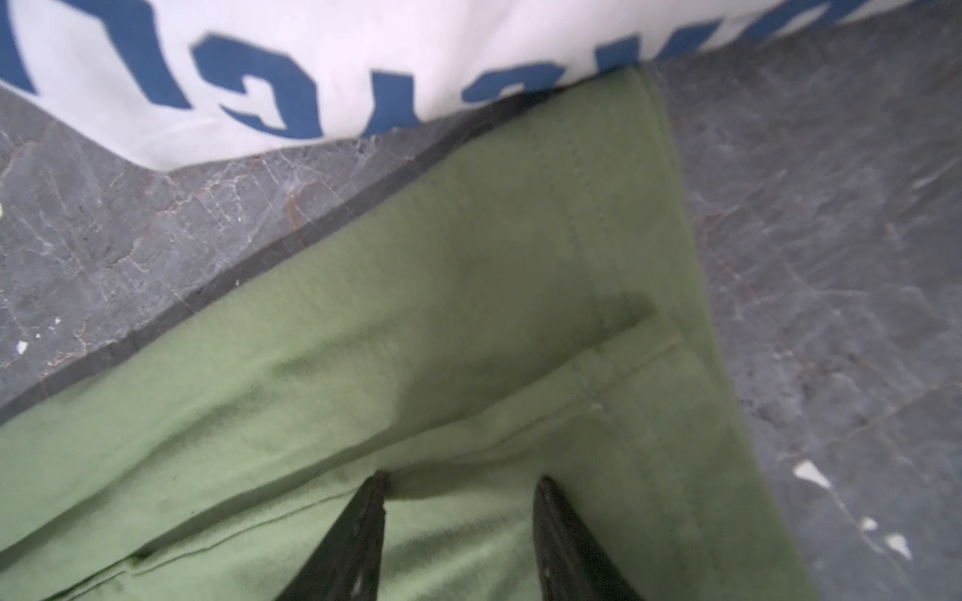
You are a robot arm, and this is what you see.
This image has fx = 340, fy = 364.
How far is the green cloth at pixel (482,343) from where the fingertips are? Answer: roughly 4.0 cm
